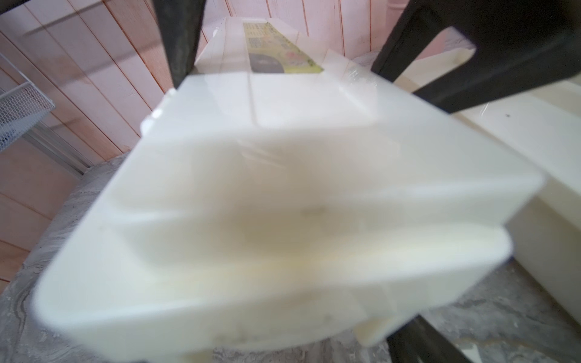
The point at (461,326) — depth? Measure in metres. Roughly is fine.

around 0.14 metres

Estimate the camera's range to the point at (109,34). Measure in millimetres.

around 384 millimetres

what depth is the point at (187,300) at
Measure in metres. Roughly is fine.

around 0.04 metres

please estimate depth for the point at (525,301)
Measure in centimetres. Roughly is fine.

around 14 centimetres

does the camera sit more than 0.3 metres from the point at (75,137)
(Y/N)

Y

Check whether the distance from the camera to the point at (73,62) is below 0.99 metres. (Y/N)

Y

